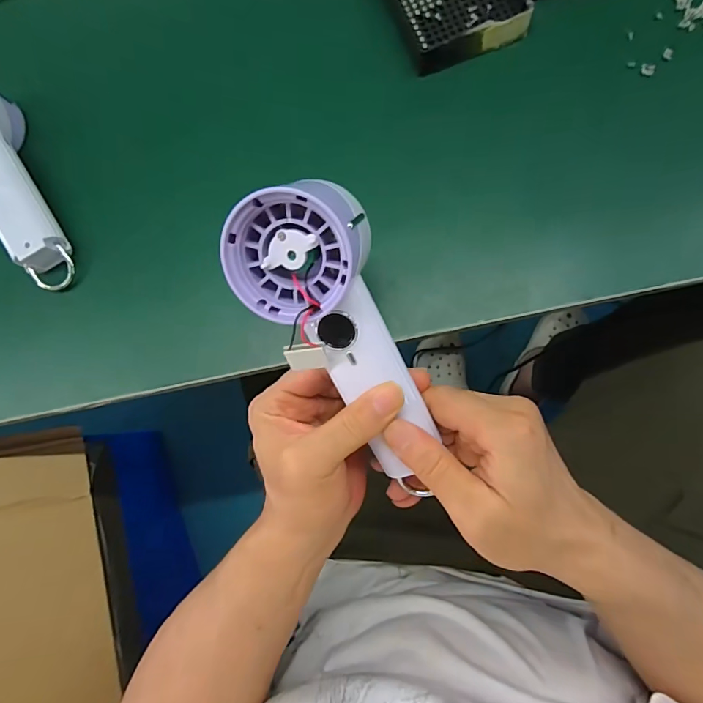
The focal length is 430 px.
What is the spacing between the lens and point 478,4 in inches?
13.06

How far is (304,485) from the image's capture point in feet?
0.75

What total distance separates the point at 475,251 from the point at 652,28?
0.709 ft

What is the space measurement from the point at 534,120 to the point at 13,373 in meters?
0.47

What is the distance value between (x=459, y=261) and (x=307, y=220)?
167mm

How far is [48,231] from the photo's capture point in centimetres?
34.0

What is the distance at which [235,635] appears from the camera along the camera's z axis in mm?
284

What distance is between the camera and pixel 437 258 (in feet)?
1.09

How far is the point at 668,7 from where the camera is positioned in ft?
1.07

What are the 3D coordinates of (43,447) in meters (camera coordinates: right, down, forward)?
(-0.326, 0.102, 0.454)

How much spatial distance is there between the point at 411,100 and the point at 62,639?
64.2 cm

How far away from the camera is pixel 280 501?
251 millimetres

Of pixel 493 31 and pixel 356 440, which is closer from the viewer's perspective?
pixel 356 440

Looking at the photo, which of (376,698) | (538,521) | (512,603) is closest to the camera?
(538,521)

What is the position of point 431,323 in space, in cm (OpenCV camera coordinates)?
(5.9, -2.1, 31.3)

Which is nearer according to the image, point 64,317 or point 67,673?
point 64,317

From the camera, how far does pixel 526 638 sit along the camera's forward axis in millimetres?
305

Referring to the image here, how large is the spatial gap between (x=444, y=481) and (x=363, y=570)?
24.7 cm

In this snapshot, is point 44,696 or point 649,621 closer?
point 649,621

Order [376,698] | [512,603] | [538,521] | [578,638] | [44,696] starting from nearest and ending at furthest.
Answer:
[538,521] → [376,698] → [578,638] → [512,603] → [44,696]

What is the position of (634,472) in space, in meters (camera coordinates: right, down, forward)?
(0.284, 0.122, 0.430)

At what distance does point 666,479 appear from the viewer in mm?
408
